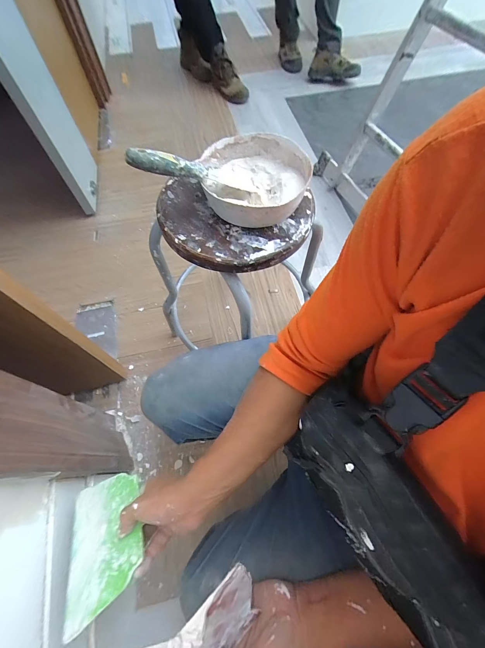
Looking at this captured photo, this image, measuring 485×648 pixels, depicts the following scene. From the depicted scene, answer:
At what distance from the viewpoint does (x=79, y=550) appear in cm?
41.1

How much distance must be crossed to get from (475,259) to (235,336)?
734 mm

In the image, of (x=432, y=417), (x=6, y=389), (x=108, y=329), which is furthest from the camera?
(x=108, y=329)

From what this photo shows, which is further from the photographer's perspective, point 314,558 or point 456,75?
point 456,75

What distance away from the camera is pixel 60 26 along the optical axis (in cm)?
110.4

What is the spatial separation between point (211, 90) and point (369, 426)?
1.716 metres

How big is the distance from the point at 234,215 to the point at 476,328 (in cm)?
34.0

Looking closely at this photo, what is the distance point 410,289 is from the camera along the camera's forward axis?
191 millimetres

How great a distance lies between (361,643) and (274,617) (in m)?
0.094

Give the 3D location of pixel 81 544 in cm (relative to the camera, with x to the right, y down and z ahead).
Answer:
(-23.7, 32.4, 41.4)

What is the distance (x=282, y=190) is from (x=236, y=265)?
0.469 ft

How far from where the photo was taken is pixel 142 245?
103.8 centimetres

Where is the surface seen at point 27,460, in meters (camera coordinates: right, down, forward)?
(-0.289, 0.183, 0.378)

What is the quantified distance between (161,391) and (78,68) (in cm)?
155.6

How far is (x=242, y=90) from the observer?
1.284 m

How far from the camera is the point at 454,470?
22.3 centimetres

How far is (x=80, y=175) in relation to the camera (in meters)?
1.009

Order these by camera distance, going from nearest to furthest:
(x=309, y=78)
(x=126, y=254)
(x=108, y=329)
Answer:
(x=108, y=329) → (x=126, y=254) → (x=309, y=78)

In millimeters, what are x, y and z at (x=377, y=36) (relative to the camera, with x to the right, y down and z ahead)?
(808, -1719, 1684)

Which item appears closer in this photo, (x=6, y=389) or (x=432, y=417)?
(x=432, y=417)

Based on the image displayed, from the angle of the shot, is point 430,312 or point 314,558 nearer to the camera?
point 430,312

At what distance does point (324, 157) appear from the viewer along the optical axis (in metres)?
1.116

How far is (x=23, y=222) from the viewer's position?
1.073 m
